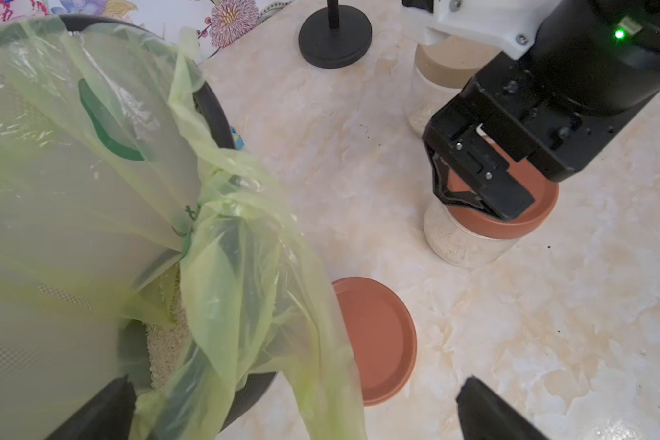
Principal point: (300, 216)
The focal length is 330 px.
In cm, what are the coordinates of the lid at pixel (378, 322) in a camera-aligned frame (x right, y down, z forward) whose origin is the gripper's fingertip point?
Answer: [5.8, 2.4, 14.2]
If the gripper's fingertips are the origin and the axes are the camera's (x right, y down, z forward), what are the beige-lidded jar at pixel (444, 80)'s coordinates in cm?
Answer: [14.2, -17.1, 22.4]
